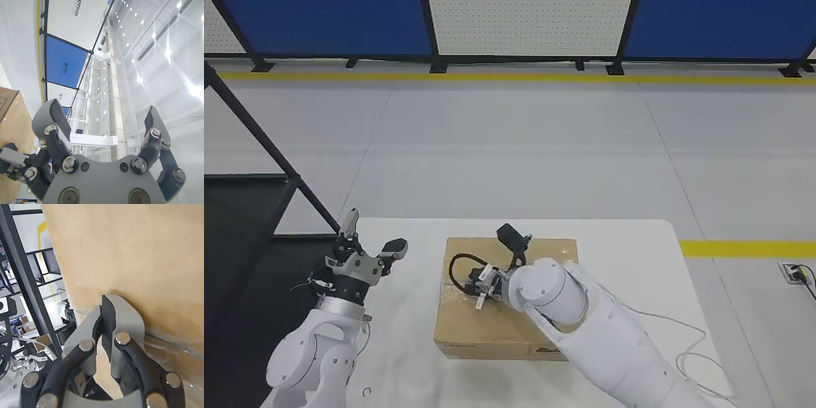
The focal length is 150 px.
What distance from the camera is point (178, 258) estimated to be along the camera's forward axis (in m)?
0.067

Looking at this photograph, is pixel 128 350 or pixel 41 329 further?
pixel 41 329

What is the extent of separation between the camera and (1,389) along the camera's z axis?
0.238 m

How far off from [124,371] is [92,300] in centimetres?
8.2

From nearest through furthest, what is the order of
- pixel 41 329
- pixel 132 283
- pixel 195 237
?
1. pixel 195 237
2. pixel 132 283
3. pixel 41 329

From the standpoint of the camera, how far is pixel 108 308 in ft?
0.338

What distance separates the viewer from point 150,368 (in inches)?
2.80

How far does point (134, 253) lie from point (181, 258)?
29mm

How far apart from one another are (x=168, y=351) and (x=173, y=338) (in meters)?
0.013

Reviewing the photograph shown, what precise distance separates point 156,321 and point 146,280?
0.029 metres

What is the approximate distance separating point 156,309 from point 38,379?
0.244 ft

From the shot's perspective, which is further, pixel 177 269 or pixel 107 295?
pixel 107 295

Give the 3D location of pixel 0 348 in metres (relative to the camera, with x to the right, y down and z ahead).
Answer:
(-0.163, 0.070, 0.246)

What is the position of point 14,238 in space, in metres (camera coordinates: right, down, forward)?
(-0.307, -0.232, 0.503)

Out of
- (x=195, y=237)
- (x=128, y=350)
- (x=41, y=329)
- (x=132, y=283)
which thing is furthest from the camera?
(x=41, y=329)

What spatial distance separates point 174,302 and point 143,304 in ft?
0.075

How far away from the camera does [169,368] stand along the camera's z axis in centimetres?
10.5

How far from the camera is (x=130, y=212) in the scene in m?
0.076

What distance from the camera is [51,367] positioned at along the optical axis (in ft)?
0.260

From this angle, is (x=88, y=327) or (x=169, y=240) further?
(x=88, y=327)

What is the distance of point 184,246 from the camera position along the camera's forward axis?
62 mm

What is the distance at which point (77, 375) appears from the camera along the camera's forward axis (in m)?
0.078

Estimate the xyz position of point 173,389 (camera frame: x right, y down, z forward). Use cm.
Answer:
(3.2, 3.7, 6.5)
